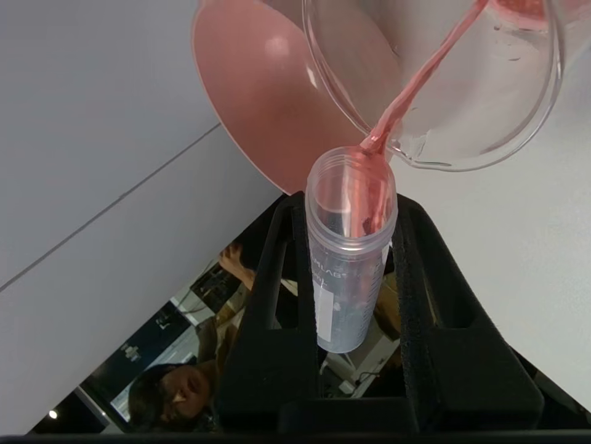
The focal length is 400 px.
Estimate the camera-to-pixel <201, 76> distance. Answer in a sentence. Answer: Relative to the camera, pixel <201, 76> sits at a depth of 27.5 cm.
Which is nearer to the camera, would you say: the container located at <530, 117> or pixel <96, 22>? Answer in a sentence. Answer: For the container located at <530, 117> versus pixel <96, 22>, closer to the camera is the container located at <530, 117>.
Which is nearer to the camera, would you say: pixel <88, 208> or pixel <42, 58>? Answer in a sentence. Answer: Comparing pixel <88, 208> and pixel <42, 58>, the smaller distance from the camera belongs to pixel <42, 58>.
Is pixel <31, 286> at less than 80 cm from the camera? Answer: yes
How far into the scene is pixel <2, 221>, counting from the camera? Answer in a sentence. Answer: The camera is separated from pixel <2, 221> by 32.2 cm.
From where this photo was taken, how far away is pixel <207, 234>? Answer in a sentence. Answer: In camera coordinates, pixel <207, 234> has a depth of 66.6 cm.
